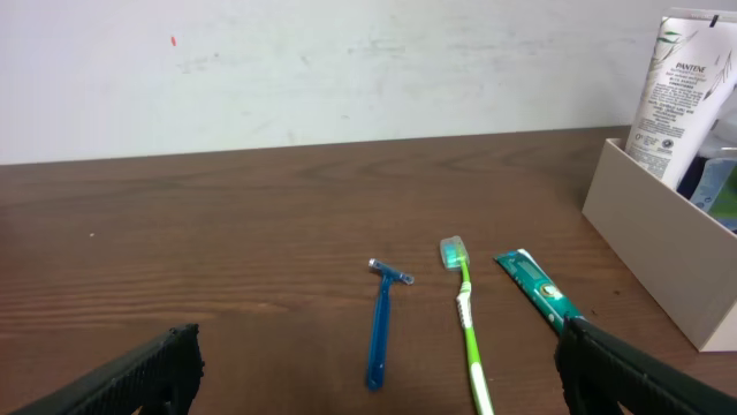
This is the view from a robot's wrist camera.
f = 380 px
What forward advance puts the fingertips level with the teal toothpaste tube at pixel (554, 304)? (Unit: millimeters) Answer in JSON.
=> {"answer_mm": 163}
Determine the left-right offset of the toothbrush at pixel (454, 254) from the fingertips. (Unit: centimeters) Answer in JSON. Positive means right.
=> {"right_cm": 8.0}
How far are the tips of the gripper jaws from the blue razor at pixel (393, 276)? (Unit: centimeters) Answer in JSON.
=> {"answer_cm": 25.6}
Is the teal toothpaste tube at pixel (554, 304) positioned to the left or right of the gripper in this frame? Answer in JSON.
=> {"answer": "right"}
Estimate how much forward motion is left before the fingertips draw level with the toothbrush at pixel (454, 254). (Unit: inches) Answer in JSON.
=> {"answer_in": 9.2}
